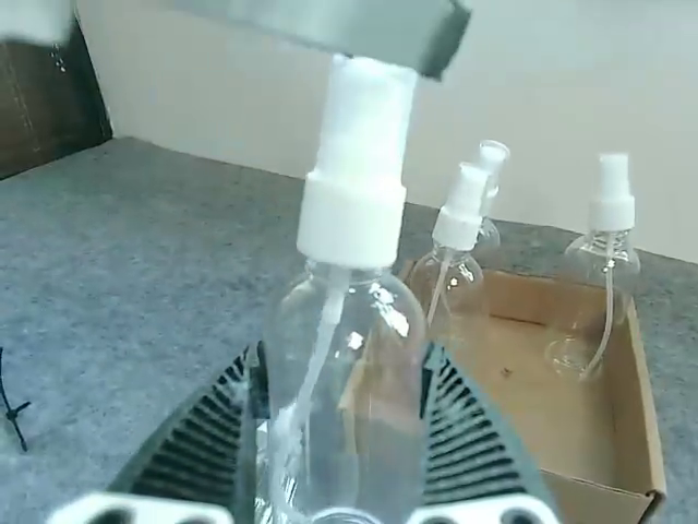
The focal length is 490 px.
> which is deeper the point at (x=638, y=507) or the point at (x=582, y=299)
point at (x=582, y=299)
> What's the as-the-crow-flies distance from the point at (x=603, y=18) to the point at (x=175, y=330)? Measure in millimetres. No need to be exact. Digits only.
403
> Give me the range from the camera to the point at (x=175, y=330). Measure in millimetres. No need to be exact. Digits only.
373
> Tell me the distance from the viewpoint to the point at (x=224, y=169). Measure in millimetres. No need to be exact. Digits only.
626
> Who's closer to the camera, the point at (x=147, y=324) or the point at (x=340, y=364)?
point at (x=340, y=364)
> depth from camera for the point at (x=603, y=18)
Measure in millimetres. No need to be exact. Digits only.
375
